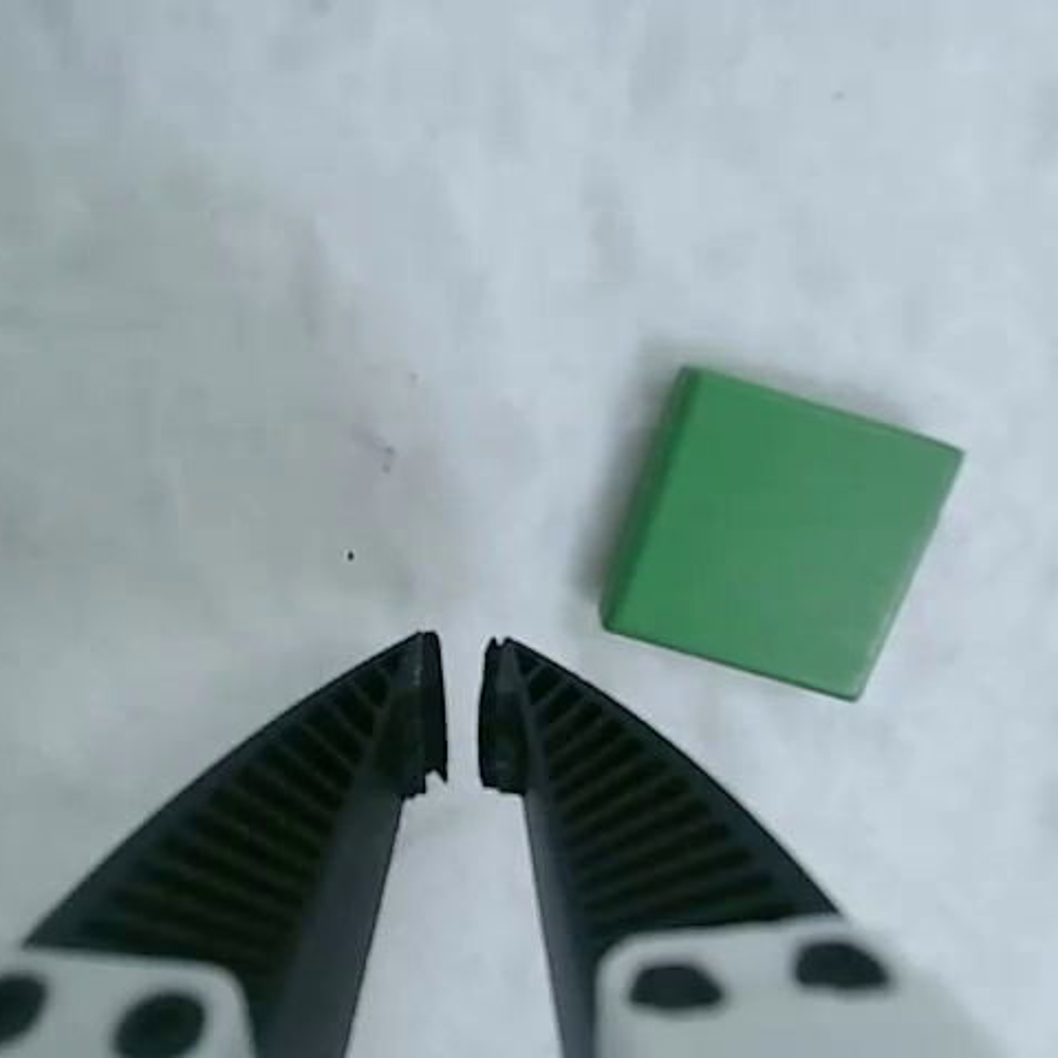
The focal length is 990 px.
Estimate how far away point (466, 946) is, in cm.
15.0
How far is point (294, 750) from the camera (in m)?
0.11
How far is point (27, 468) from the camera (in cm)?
13.4
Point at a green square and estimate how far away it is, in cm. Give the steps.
Pixel: (783, 530)
Endpoints: (633, 492), (911, 577)
Apparent size = √((911 - 633)² + (577 - 492)²) = 291 px
Physical size ≈ 3.7 cm
Depth = focal length · physical size / apparent size = 990 · 3.7 / 291 = 12.6 cm
